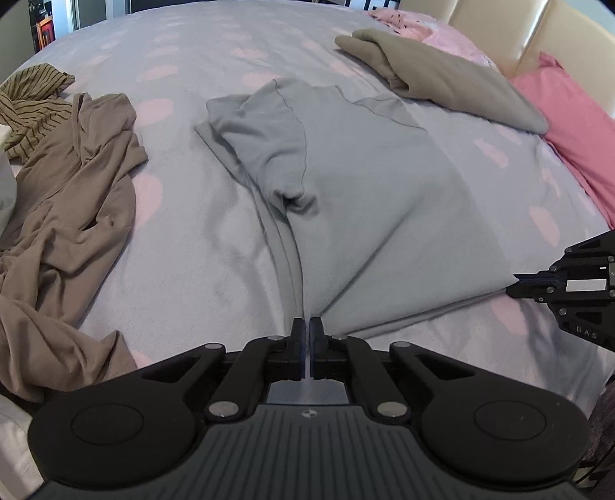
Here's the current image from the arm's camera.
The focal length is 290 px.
> Camera-to-point at (89,230) range?
about 158 mm
> Report the depth value at the grey T-shirt at (369,185).
about 201 mm
> Estimate depth: the spotted bedspread at (185,246).
about 182 mm
> The point at (148,59) is how far from the grey T-shirt at (369,185)?
about 489 mm
> Report the depth value at the point at (148,59).
about 371 mm
> Which is nearest the camera out of the folded khaki garment at (442,85) and the point at (196,129)?
the point at (196,129)
> Okay, the point at (211,301) versus the point at (330,343): which one's closer to the camera?
the point at (330,343)
